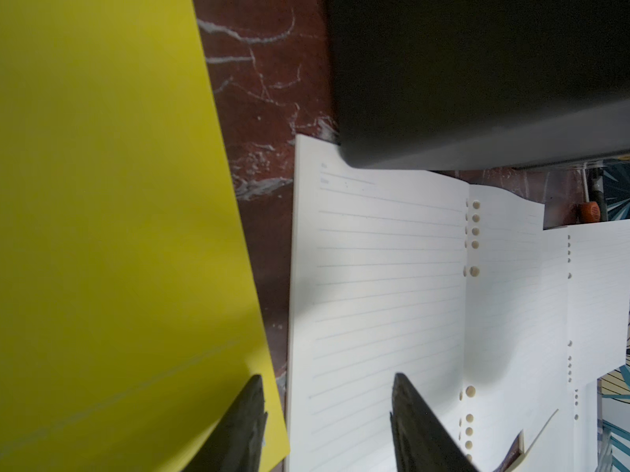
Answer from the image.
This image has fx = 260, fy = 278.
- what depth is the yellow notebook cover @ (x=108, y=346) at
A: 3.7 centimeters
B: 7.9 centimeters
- B
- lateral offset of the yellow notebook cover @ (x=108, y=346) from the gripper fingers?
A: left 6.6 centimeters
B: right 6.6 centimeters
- A
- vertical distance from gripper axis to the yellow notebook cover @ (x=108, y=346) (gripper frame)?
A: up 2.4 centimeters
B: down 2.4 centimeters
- A
